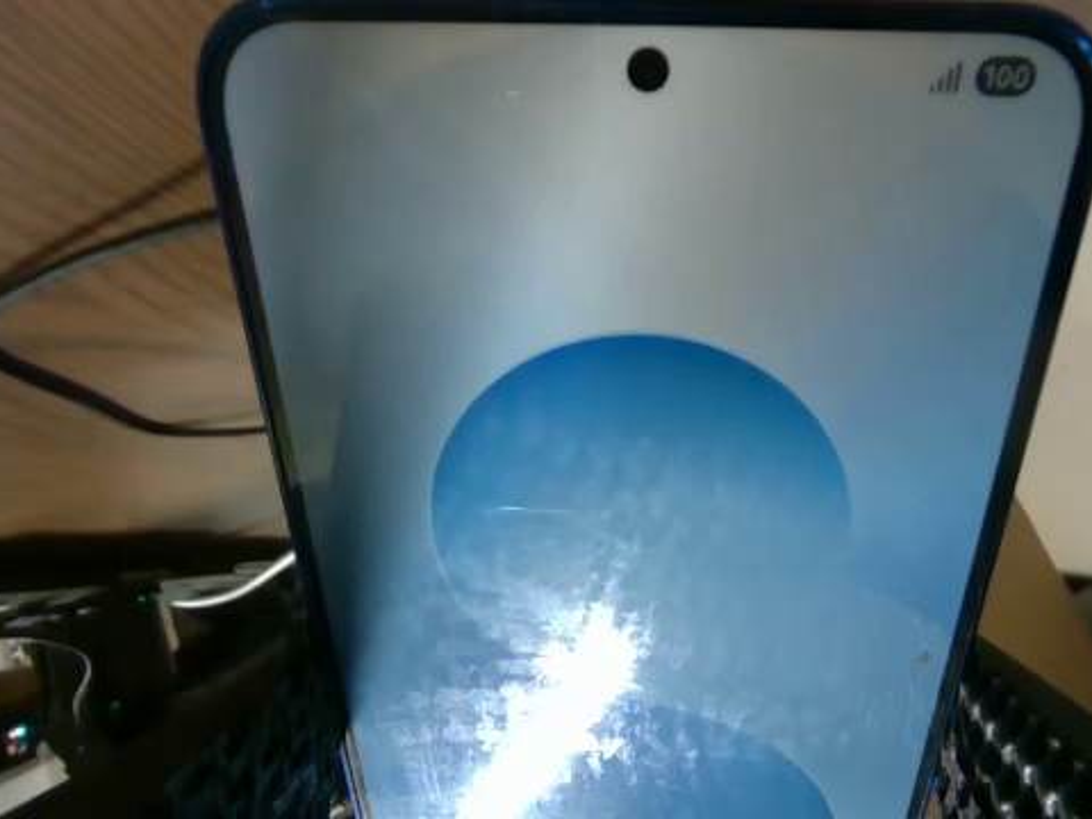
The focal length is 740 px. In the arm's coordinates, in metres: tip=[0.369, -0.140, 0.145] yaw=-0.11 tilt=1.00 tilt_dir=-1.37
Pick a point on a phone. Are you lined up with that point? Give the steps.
Phone: pixel (654, 242)
Going straight down, the gripper lands at: (635, 671)
Error right in the image ≈ 0.020 m
Error up in the image ≈ 0.035 m
Image right, in the arm's axes = (cos(yaw), sin(yaw)) = (cos(-0.11), sin(-0.11)) = (0.994, -0.110)
Image up, in the arm's axes = (-sin(yaw), cos(yaw)) = (0.110, 0.994)
Move = error right * image right + error up * image up = 0.020 * (0.994, -0.110) + 0.035 * (0.110, 0.994) = (0.024, 0.033) m
New position = tip + move = (0.369, -0.140) + (0.024, 0.033) = (0.393, -0.107) m
Length of the move = sqrt(0.024^2 + 0.033^2) = 0.041 m
Lined up (within 0.02 m)? 0.041 >= 0.02, so no
